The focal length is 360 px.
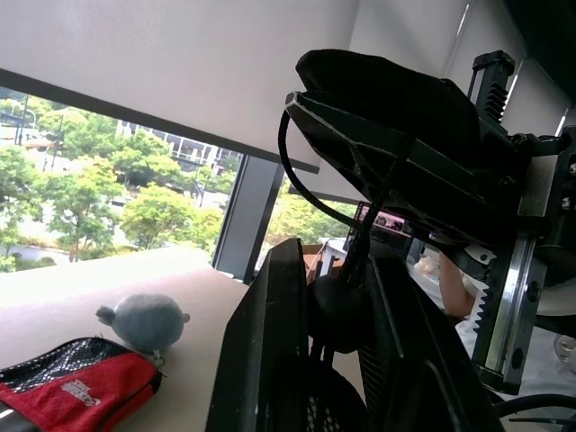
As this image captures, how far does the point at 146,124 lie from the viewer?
0.552m

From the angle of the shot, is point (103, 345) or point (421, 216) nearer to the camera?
point (421, 216)

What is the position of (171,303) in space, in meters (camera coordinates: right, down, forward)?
(-0.124, 0.092, 0.376)

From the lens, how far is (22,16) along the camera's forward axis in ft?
1.309

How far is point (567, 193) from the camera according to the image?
9.7 cm

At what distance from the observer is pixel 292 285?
0.248ft

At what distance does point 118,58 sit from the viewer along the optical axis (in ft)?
1.606

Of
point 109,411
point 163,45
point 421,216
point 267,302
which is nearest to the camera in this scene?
point 267,302

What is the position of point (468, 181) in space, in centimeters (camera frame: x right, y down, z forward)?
(4.9, -1.0, 9.6)

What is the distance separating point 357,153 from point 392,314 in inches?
1.62

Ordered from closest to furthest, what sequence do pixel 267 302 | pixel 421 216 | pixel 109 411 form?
pixel 267 302, pixel 421 216, pixel 109 411

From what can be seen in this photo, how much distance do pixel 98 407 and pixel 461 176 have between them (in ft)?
0.950

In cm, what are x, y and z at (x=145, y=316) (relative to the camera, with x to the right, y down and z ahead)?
(-14.0, 9.7, 34.6)

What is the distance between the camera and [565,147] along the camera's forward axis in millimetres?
99

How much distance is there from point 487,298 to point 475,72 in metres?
0.102

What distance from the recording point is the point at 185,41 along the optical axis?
56.0 centimetres

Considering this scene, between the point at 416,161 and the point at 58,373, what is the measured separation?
12.33 inches

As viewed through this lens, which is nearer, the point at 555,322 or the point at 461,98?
the point at 461,98

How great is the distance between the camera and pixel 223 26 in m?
0.605

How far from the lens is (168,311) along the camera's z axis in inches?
14.48

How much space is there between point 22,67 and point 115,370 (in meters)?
0.368

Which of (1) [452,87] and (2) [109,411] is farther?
(2) [109,411]

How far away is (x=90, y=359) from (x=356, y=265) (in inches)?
12.05
